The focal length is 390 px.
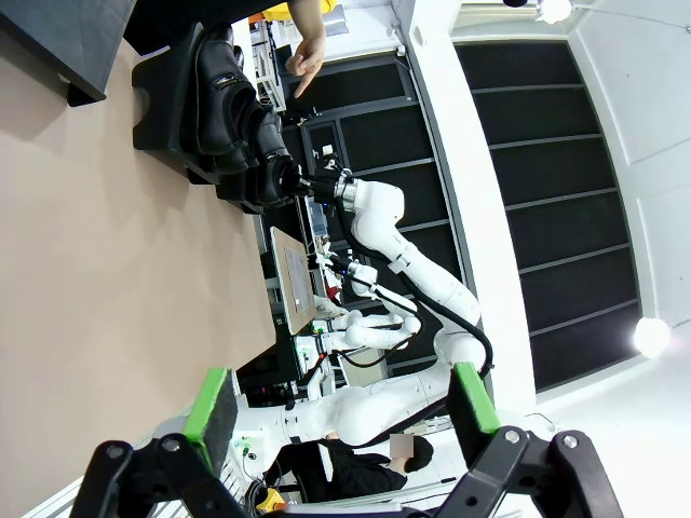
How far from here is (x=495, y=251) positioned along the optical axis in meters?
4.611

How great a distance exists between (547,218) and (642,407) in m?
2.709

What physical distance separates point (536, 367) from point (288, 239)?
383.3 centimetres

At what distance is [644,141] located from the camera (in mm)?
3720

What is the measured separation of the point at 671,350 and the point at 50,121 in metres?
5.874

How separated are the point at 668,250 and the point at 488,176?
8.513 ft

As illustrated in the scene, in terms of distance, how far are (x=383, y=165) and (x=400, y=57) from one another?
1.784m

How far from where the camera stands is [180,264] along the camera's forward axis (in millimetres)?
636

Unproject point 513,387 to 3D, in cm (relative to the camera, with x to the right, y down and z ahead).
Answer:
(215.4, 155.2, 447.5)

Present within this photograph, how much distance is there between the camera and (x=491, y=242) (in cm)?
462.3

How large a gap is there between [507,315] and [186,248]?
14.969 feet

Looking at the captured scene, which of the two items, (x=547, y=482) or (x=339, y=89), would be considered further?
(x=339, y=89)

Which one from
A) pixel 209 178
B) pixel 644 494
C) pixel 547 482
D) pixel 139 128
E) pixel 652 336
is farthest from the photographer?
pixel 652 336

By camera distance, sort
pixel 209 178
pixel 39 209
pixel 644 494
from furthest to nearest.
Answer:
pixel 644 494 > pixel 209 178 > pixel 39 209

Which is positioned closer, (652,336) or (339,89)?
(652,336)

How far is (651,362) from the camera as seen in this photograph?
408.8 centimetres

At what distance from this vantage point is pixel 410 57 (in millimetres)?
5099

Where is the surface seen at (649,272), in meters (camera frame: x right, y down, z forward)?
(4.141, 0.094, 4.146)

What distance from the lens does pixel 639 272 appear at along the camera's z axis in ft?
14.356

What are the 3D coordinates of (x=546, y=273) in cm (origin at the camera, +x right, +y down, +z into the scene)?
(265.2, 10.4, 463.3)

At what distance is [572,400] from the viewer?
4.210 meters

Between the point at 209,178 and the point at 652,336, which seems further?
the point at 652,336

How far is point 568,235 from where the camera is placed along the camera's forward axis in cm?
462.1
